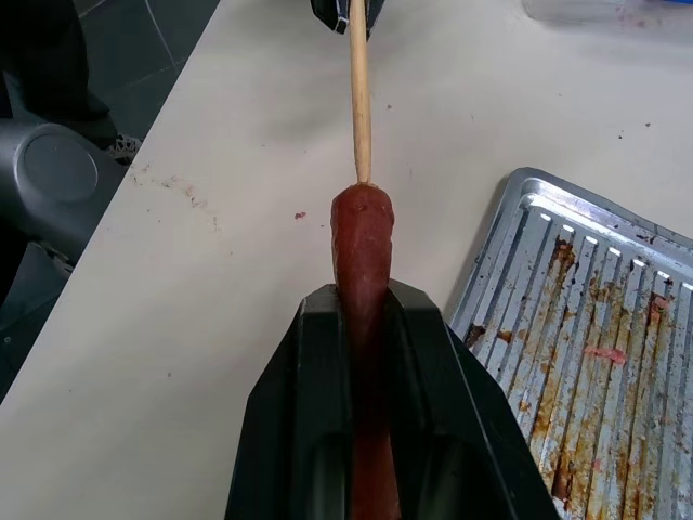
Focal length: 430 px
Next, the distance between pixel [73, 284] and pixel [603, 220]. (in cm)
roughly 25.0cm

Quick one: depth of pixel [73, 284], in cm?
It's about 17.4cm away.

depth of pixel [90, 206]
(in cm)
About 34.2cm from the camera.

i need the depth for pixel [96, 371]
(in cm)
16.1cm.

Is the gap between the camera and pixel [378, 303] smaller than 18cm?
yes

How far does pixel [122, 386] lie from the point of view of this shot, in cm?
Approximately 16.0cm.

